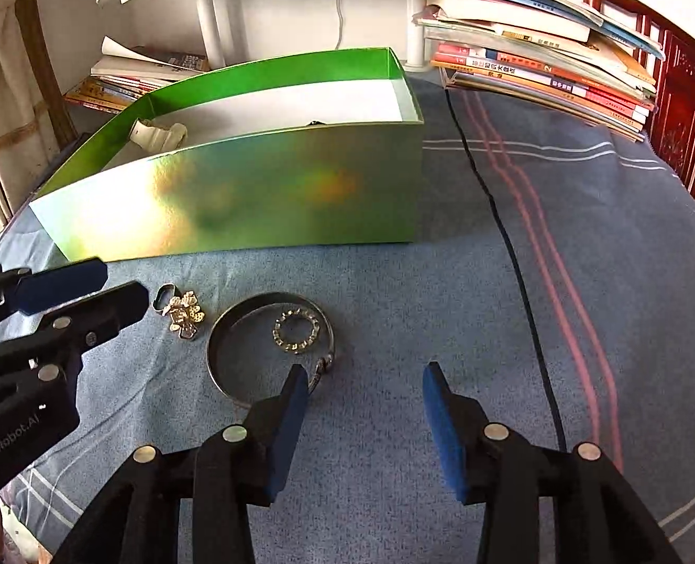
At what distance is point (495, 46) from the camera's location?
248 mm

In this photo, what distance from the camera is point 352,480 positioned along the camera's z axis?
10.6 cm

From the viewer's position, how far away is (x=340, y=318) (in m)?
0.15

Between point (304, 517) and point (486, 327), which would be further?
point (486, 327)

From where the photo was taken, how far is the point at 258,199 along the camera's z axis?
0.15 metres

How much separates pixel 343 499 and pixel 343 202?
0.13 meters

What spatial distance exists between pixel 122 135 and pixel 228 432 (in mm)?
322

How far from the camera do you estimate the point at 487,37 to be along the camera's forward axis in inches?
9.68

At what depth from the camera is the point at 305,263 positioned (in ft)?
0.58

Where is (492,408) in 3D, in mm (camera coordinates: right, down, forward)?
(60, 53, 117)

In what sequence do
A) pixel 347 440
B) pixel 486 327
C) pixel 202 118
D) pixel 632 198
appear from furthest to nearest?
pixel 202 118
pixel 632 198
pixel 486 327
pixel 347 440

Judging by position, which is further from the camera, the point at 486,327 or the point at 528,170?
the point at 528,170

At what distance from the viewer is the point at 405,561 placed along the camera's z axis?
0.08 meters

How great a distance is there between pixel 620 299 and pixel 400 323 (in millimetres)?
135

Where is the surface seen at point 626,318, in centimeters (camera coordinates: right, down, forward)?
(15.7, 2.0, 13.1)

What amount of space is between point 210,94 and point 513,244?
0.32 m

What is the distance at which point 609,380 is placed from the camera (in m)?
0.11

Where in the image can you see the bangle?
(267, 348)
